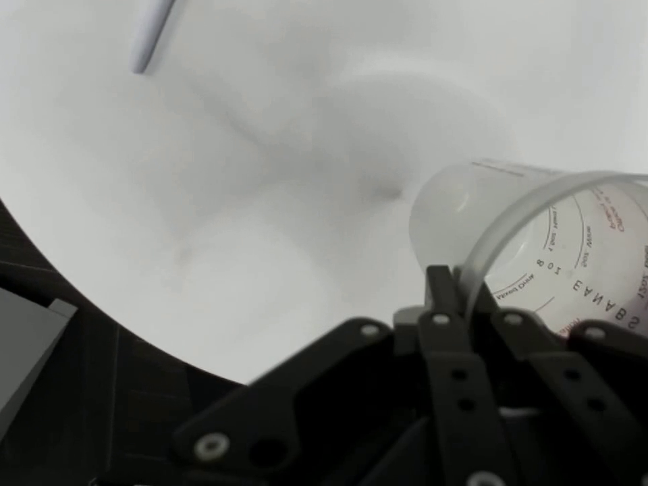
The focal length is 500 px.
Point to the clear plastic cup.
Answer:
(605,284)

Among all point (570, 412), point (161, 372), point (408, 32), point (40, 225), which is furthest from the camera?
point (161, 372)

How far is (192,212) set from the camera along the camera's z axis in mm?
410

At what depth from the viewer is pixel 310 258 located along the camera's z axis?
1.394 feet

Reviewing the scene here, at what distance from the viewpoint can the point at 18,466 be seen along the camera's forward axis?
5.146 ft

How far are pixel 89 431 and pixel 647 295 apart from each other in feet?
5.363

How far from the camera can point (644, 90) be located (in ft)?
1.172

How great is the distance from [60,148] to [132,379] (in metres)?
1.177

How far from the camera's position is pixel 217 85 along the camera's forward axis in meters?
0.365

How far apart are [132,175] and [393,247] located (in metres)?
0.217

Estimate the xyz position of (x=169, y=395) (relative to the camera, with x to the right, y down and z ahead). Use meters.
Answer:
(-0.439, 0.439, 1.453)

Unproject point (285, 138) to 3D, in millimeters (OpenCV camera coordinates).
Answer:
(-29, -79, 380)

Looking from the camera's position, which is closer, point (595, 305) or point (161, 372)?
point (595, 305)

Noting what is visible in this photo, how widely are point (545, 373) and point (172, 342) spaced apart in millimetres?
417

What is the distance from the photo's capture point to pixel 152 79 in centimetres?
36.5

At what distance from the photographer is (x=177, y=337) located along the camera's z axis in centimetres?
46.2

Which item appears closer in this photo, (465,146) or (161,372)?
(465,146)

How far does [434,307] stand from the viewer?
135 mm
